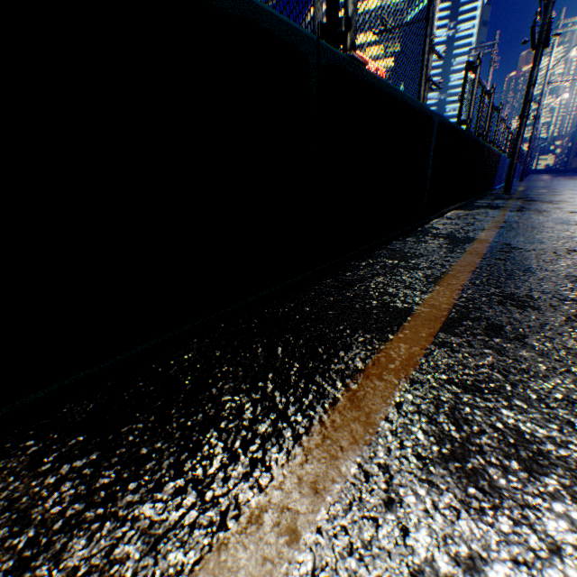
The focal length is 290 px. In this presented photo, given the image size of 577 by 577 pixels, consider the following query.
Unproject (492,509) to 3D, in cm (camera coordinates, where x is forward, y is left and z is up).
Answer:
(56, -40, -43)

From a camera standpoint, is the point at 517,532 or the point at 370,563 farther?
the point at 517,532

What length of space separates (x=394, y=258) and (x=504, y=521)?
1.95 m

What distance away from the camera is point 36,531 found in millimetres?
550

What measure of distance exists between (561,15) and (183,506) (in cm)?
2953

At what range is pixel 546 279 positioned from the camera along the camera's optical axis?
1760mm

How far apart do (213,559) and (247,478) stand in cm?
15

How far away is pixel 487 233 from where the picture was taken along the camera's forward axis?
3.20 m

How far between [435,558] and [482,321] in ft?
3.45

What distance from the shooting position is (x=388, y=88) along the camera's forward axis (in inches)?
96.6

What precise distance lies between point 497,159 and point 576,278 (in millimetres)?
11544

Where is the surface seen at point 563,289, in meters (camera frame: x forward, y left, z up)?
(1.61, -1.53, -0.01)

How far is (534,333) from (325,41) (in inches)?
92.5

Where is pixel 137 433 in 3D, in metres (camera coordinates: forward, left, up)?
(0.76, 0.40, -0.38)

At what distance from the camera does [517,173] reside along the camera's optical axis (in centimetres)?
2712

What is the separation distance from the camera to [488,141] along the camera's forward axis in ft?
30.4

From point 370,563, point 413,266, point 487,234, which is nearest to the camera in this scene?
point 370,563

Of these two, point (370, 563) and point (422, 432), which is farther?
point (422, 432)

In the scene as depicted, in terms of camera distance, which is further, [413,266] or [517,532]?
[413,266]

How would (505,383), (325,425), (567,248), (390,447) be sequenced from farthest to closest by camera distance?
(567,248), (505,383), (325,425), (390,447)

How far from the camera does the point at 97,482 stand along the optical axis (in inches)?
25.1

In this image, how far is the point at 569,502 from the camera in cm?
57

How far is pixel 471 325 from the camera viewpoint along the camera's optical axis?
49.3 inches
